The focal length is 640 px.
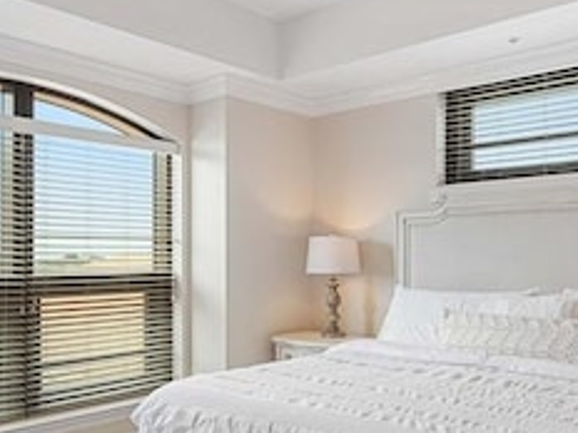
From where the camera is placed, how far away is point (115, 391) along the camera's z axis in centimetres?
395

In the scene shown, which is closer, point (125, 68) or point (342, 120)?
point (125, 68)

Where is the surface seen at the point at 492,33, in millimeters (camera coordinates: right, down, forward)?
(1040, -933, 3415)

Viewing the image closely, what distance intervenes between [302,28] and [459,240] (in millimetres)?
1637

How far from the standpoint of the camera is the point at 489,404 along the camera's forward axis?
2.11 metres

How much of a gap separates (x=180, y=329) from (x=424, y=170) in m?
1.93

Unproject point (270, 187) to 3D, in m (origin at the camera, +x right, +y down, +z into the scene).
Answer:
(-0.14, -0.19, 4.44)

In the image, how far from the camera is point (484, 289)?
3735mm

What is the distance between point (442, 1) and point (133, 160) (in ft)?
6.84

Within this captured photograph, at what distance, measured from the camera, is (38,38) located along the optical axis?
11.2ft

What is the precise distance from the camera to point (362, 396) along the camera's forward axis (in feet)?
7.34

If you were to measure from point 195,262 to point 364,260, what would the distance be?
116 centimetres

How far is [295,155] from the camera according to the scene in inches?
184

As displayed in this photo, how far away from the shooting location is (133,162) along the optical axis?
4.16 meters

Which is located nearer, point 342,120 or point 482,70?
point 482,70

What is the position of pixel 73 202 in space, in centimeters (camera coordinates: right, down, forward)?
(-130, -7, 381)

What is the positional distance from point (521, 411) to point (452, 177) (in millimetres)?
2275

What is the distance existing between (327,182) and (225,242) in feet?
3.28

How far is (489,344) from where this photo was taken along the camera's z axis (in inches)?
116

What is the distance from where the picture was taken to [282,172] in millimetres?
4550
